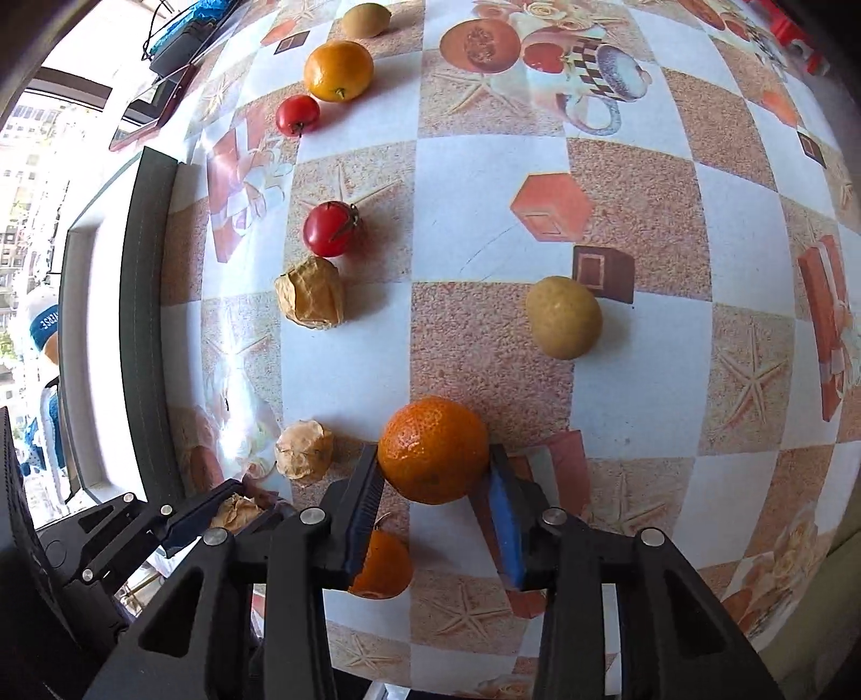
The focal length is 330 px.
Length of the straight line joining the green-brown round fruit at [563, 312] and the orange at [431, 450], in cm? Around 6.4 cm.
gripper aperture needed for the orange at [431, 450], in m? Around 0.038 m.
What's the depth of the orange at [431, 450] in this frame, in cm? Around 10.4 cm.
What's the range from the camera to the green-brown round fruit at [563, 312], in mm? Around 106 mm.
